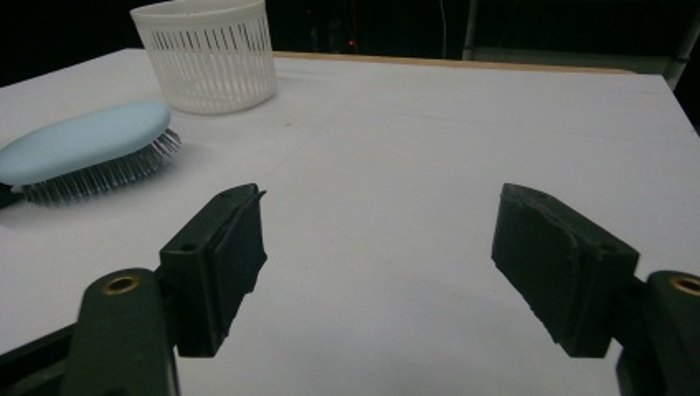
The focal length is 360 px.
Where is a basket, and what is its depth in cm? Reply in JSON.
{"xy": [205, 37], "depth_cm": 31.2}
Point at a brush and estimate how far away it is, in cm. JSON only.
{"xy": [96, 152], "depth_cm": 23.8}
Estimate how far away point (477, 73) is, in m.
0.410
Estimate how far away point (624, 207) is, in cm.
20.7
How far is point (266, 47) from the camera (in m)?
0.358
